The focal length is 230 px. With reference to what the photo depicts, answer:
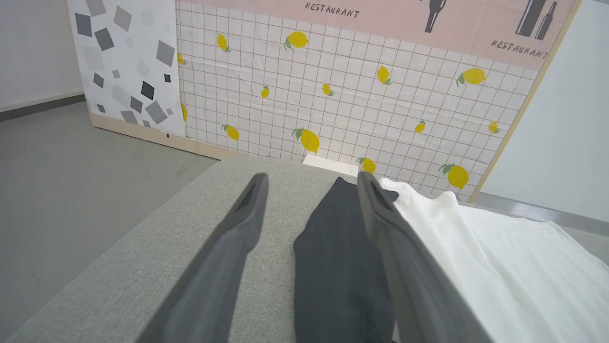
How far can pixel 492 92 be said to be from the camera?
0.757 m

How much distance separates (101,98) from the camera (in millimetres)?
1120

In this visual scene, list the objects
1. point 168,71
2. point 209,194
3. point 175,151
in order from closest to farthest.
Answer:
point 209,194, point 168,71, point 175,151

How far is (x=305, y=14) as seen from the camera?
77.7cm

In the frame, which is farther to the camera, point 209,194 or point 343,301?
point 209,194

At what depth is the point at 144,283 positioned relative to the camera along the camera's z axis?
0.708ft

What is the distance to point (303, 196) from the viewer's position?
1.206 ft

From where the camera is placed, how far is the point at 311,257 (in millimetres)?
259

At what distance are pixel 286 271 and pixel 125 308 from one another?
0.145 m

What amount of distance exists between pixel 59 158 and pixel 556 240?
160.4cm

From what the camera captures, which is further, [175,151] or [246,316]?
[175,151]

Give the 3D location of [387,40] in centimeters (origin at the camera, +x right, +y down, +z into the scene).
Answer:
(27.8, -40.0, 76.2)

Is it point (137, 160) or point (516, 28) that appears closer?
point (516, 28)

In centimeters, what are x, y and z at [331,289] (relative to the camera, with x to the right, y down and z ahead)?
(2.8, 12.5, 22.7)

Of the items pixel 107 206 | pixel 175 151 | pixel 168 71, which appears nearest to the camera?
pixel 107 206

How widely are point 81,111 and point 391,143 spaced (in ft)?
5.938

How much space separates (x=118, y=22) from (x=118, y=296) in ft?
3.795

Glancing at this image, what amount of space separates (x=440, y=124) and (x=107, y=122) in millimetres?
1544

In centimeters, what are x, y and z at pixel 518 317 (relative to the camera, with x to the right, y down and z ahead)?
(21.6, 15.6, 22.0)

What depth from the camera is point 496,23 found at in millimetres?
679

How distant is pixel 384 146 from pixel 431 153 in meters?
0.175

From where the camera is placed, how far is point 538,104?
0.886 meters

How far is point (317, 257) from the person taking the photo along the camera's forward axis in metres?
0.259
